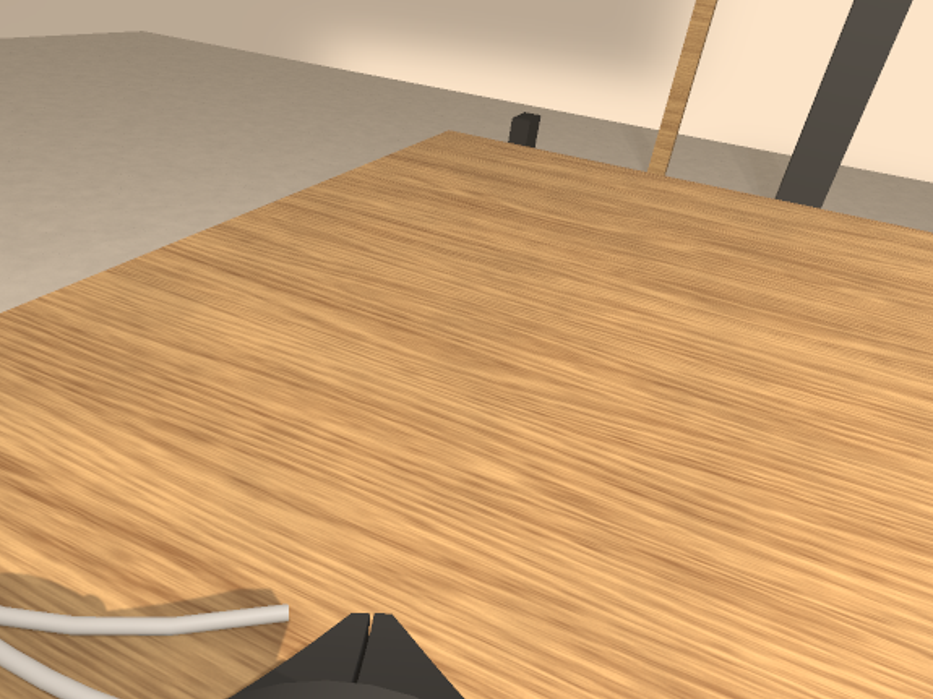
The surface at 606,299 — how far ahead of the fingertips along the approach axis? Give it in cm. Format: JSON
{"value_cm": 24.5}
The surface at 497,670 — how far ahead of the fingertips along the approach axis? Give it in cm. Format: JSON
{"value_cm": 2.4}
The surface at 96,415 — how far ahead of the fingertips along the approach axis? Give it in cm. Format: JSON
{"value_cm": 10.4}
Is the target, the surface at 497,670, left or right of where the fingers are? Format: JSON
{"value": "right"}
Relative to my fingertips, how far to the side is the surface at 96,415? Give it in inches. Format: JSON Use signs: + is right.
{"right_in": -4.4}
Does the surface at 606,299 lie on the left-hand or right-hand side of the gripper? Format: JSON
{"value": "right"}
